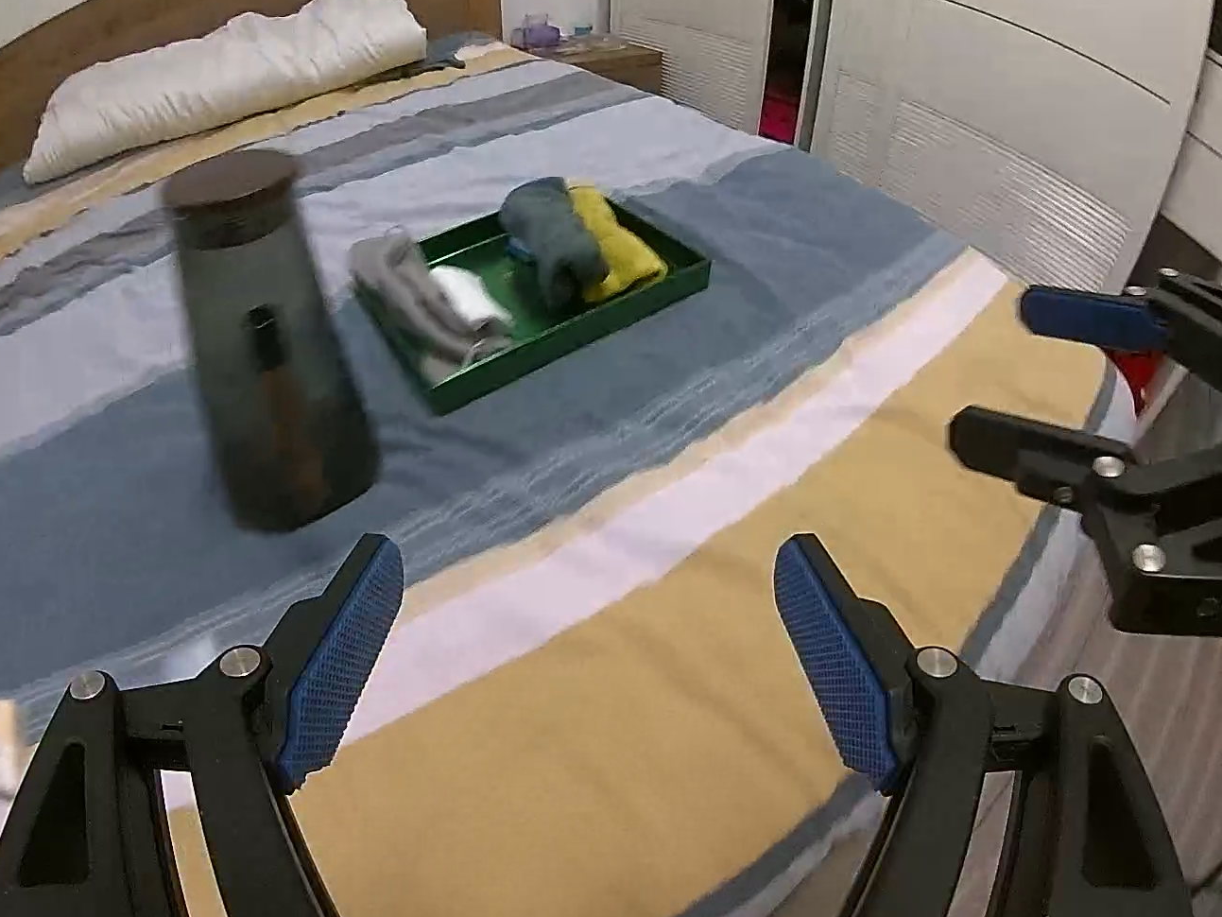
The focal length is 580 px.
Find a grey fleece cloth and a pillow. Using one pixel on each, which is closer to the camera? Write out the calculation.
Grey fleece cloth: at (540, 216), depth ≈ 53.2 cm
Pillow: at (256, 62), depth ≈ 102.7 cm
Compare the depths: 53.2 < 102.7
Closer: grey fleece cloth
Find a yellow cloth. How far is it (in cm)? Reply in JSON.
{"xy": [634, 263], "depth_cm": 53.6}
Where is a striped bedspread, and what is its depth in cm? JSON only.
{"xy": [587, 770], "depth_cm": 26.5}
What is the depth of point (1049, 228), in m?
1.07
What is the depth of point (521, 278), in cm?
58.0
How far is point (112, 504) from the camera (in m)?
0.37
